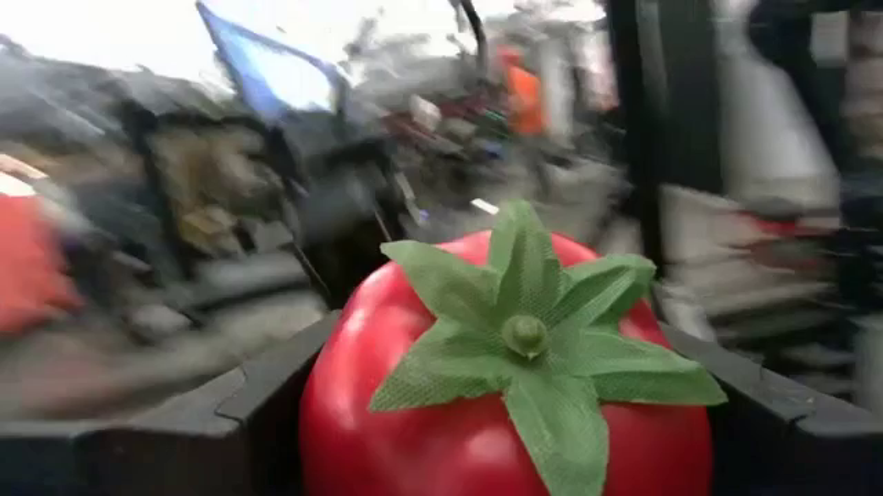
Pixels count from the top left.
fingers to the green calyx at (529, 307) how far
1.5 in
